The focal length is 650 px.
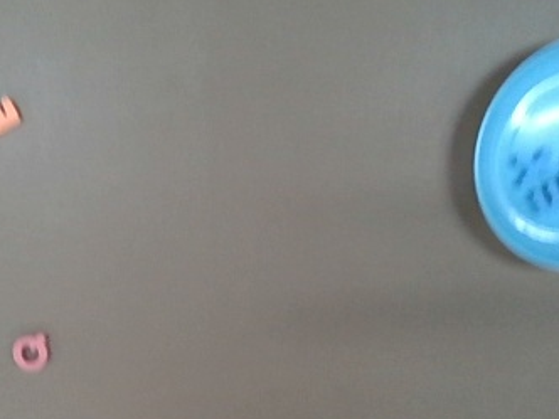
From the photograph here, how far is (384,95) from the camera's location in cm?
60.0

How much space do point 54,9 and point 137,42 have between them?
0.248 feet

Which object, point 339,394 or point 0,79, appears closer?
point 0,79

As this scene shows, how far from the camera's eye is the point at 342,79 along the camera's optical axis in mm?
594

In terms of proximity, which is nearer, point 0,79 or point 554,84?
point 0,79

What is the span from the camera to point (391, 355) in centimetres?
62.5

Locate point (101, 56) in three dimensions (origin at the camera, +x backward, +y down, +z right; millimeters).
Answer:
(-569, -132, -154)

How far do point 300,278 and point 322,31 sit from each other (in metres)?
0.217

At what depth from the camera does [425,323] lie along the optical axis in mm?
626

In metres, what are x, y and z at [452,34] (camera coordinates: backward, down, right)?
(-0.601, -0.147, 0.145)

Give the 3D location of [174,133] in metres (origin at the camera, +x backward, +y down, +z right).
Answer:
(-0.582, -0.066, -0.094)

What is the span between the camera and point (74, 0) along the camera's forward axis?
1.843 ft

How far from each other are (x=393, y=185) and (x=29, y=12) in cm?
35.2

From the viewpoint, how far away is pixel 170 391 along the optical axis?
1.985 ft

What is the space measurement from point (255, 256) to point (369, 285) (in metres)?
0.110

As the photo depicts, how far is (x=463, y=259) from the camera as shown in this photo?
2.045ft

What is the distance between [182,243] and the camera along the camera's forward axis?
593 millimetres

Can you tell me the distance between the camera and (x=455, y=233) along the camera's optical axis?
620 millimetres

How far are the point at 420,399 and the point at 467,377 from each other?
0.160ft

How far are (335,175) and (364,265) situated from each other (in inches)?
3.40
